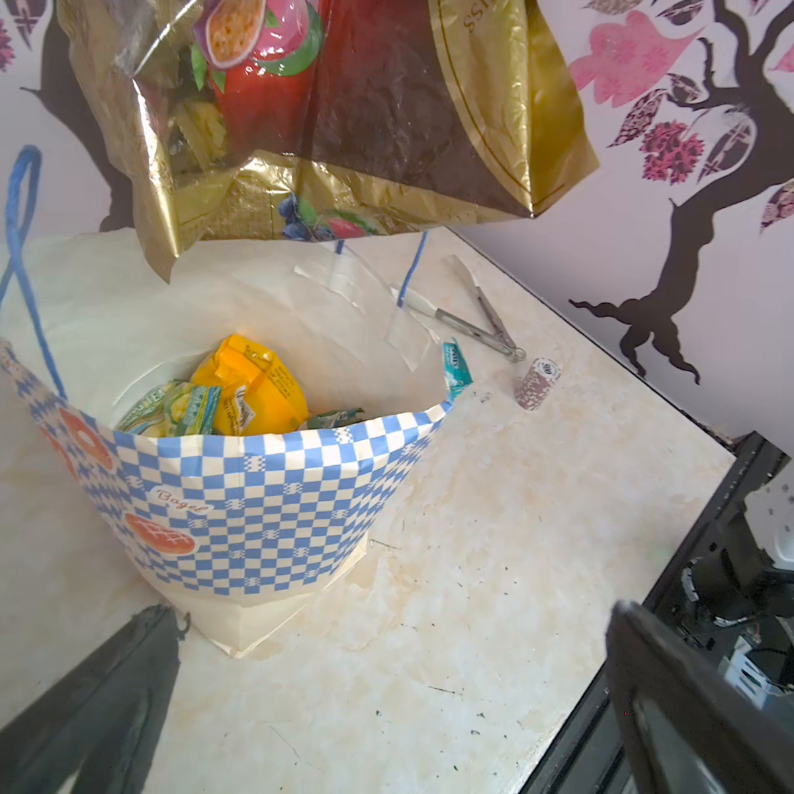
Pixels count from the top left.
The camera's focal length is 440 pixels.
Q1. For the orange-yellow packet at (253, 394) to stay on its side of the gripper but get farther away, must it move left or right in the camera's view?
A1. Left

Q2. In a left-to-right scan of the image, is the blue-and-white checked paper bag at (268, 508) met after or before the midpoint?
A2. Before

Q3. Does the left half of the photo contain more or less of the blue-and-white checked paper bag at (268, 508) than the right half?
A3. More

